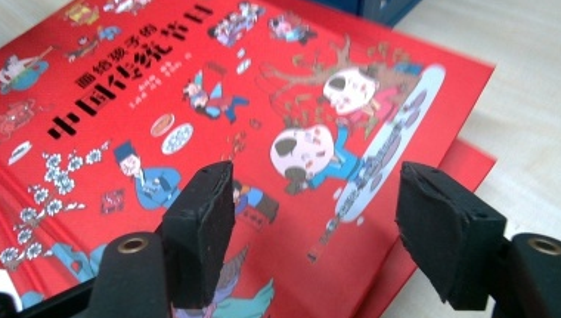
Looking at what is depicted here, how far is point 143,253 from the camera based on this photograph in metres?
0.061

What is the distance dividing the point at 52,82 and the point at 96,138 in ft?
0.179

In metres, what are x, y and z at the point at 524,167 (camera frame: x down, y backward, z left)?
(0.004, -0.158, -0.123)

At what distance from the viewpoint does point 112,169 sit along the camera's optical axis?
14.1 cm

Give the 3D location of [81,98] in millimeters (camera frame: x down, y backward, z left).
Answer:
(-31, -166, 102)

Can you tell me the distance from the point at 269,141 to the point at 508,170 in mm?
122

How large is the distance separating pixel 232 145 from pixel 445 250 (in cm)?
9.4

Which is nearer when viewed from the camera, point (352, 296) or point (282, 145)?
point (352, 296)

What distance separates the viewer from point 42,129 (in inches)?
6.27

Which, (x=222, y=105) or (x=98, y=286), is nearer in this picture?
(x=98, y=286)

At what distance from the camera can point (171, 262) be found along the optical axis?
2.63 inches

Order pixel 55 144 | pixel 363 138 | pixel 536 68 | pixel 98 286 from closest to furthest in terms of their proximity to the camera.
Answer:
pixel 98 286, pixel 363 138, pixel 55 144, pixel 536 68

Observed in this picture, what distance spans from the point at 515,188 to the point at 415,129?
0.067m

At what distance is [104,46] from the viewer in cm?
18.5

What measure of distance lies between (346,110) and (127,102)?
107 millimetres

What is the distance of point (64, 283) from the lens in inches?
5.12

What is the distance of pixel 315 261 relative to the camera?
0.362 ft

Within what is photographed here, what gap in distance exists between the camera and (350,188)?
0.401ft

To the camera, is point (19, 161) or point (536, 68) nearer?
point (19, 161)

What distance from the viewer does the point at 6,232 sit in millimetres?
147

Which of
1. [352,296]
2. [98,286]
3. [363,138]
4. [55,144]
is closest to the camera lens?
[98,286]

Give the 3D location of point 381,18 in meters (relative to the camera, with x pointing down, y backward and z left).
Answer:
(-0.090, -0.205, -0.065)
